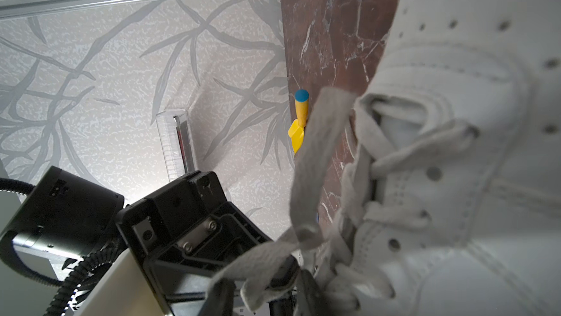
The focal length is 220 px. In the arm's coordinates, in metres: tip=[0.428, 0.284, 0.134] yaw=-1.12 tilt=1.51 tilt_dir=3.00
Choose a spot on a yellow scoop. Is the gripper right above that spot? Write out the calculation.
Yellow scoop: pixel (301, 96)
Going straight down, the gripper lands at: (260, 279)
Error right in the image ~ -0.175 m (measured parallel to the ground, though from here the point appears right of the landing spot)
Error up in the image ~ -0.269 m (measured parallel to the ground, though from here the point appears above the landing spot)
Image right, in the arm's axes = (cos(yaw), sin(yaw)) = (cos(-1.12), sin(-1.12)) = (0.436, -0.900)
Image up, in the arm's axes = (-sin(yaw), cos(yaw)) = (0.900, 0.436)
Move = error right * image right + error up * image up = -0.175 * (0.436, -0.900) + (-0.269) * (0.900, 0.436) = (-0.318, 0.040) m
Goal = tip + move = (0.428, 0.284) + (-0.318, 0.040) = (0.110, 0.324) m
Length of the move = sqrt((-0.318)**2 + 0.040**2) = 0.321 m
Lined up (within 0.02 m)? 0.321 >= 0.02, so no
